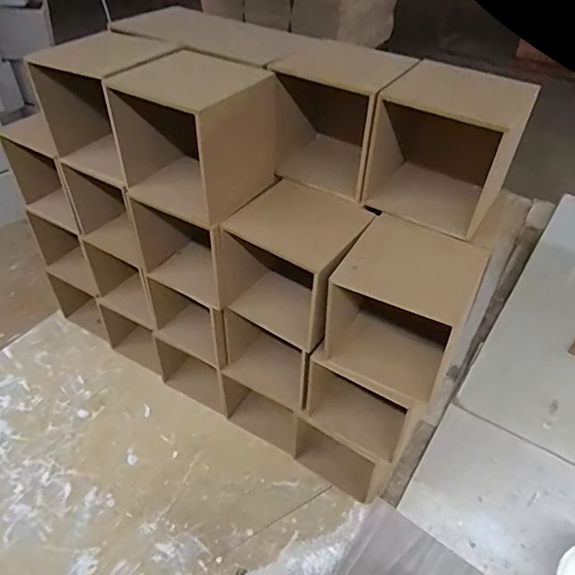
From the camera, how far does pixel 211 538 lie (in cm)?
57.2

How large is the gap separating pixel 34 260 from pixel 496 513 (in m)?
0.893

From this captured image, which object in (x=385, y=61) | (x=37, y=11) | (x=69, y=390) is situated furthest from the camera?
(x=37, y=11)

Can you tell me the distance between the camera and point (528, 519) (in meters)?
0.598

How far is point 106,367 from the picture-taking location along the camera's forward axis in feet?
2.421

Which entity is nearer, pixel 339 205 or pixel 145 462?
pixel 339 205

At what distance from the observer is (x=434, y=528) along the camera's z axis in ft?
1.944

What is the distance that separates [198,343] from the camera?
0.697 metres

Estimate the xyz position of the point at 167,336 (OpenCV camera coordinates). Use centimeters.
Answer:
(-16.4, 6.7, 66.6)

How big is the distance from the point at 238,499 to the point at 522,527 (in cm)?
34.8

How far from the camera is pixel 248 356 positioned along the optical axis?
62.0 centimetres

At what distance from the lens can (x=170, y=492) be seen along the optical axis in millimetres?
608

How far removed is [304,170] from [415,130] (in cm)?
15.4

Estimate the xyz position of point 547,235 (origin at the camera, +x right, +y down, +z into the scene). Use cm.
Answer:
(54.4, -11.0, 101.9)

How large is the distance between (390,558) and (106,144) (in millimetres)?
517

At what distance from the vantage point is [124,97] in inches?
18.09

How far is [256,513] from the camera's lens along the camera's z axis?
59.5 centimetres

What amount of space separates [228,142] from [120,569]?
1.565ft

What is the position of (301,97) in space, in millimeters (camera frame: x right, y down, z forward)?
(15, -201, 514)

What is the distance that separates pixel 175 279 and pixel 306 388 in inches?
8.53

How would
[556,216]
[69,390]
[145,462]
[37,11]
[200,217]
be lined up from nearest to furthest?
[200,217], [145,462], [69,390], [556,216], [37,11]

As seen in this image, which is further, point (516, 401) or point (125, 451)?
point (516, 401)

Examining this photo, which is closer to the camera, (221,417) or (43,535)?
(43,535)
